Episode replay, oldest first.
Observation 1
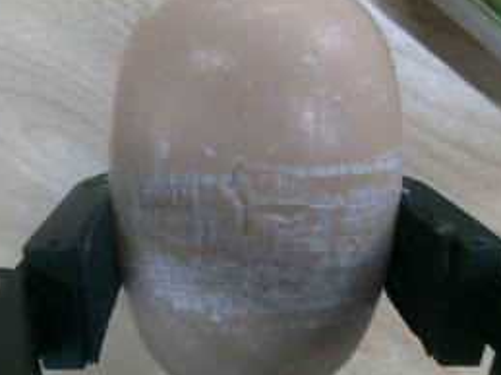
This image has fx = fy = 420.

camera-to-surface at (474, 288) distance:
0.072 meters
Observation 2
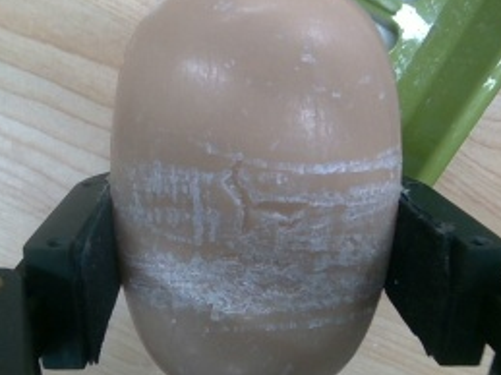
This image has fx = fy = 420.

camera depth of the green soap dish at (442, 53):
0.141 meters
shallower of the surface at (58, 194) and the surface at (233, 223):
the surface at (233, 223)
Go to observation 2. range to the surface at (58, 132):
0.157 meters
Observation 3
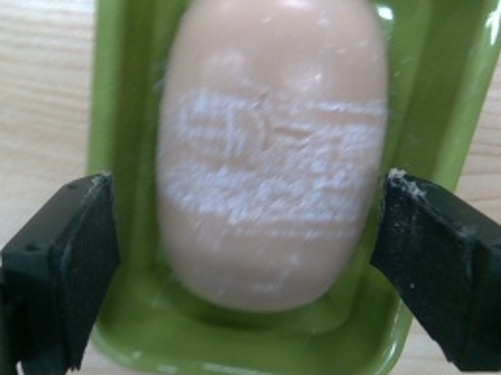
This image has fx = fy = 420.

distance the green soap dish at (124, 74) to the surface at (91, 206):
0.036 meters
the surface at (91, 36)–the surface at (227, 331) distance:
0.099 meters
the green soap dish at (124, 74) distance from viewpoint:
0.098 meters
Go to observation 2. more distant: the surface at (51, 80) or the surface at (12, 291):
the surface at (51, 80)
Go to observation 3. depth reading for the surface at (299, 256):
0.074 meters
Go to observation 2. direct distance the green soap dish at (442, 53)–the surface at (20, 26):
0.143 meters
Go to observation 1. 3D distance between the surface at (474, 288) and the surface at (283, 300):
0.032 meters
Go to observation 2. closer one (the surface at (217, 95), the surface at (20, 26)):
the surface at (217, 95)
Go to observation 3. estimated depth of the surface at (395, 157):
0.118 meters
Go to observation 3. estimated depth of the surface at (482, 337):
0.069 meters
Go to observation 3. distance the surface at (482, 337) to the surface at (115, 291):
0.091 meters
